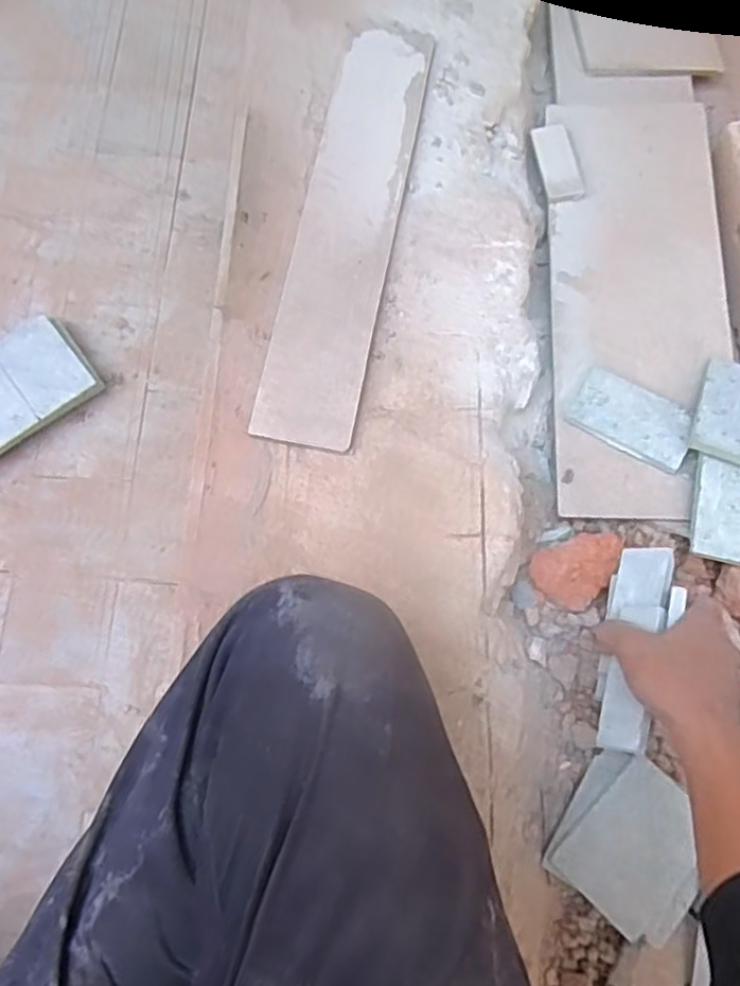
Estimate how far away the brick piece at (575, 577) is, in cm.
57.4
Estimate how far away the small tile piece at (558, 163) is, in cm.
66.9
